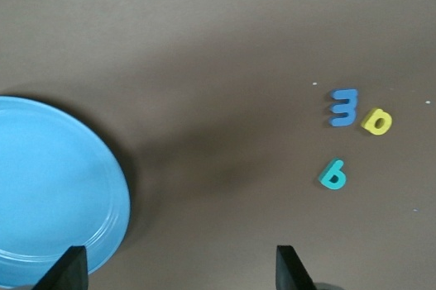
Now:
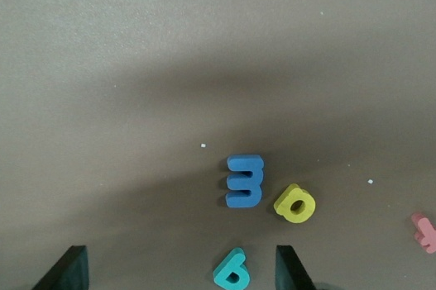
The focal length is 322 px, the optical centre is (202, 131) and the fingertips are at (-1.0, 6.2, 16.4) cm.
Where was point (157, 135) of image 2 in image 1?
[282, 78]
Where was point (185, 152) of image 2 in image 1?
[301, 89]
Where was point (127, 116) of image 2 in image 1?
[258, 65]
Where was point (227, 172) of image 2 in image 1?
[331, 101]
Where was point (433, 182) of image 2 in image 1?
out of view
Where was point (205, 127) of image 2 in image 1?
[316, 70]
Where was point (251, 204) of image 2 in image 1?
[348, 122]
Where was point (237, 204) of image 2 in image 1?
[338, 123]
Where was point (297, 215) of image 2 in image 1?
[379, 129]
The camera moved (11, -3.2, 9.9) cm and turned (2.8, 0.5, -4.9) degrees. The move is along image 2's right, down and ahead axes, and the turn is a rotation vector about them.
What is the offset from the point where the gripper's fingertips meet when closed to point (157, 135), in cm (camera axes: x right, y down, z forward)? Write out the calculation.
Match in image 1: (282, 78)
Lens distortion: small
With the camera's turn undone = (282, 78) rotated by (-2.8, -0.5, 4.9) degrees = (282, 101)
Shift in x = 282 - 157 = 125 px
Pixels from centre = 282 - 202 = 80 px
Depth = (focal length × move right - pixels from centre × move ahead) / shift = (322 × 11 - 80 × 9.9) / 125 = (3542 - 792) / 125 = 2750 / 125 = 22.0 cm
Right of the camera = (x - centre x) × depth / focal length = (157 - 202) × 22.0 / 322 = -3.1 cm
Down from the camera = (y - centre y) × depth / focal length = (135 - 131) × 22.0 / 322 = 0.3 cm
From the fingertips = (right, down, depth) - fingertips = (-3.1, 0.3, 22.0) - (-1.0, 6.2, 16.4) = (-2.1, -5.9, 5.6) cm
If I closed now, would that point be between the fingertips? no
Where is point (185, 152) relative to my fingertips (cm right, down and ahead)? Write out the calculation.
Match in image 1: (301, 89)
Lens distortion: small
With the camera's turn undone = (301, 89) rotated by (-2.8, -0.5, 4.9) degrees = (300, 113)
Shift in x = 300 - 185 = 115 px
Pixels from centre = 300 - 202 = 98 px
Depth = (focal length × move right - pixels from centre × move ahead) / shift = (322 × 11 - 98 × 9.9) / 115 = (3542 - 970.2) / 115 = 2571.8 / 115 = 22.4 cm
Right of the camera = (x - centre x) × depth / focal length = (185 - 202) × 22.4 / 322 = -1.2 cm
Down from the camera = (y - centre y) × depth / focal length = (152 - 131) × 22.4 / 322 = 1.5 cm
From the fingertips = (right, down, depth) - fingertips = (-1.2, 1.5, 22.4) - (-1.0, 6.2, 16.4) = (-0.2, -4.7, 6.0) cm
If I closed now, would that point be between the fingertips? no
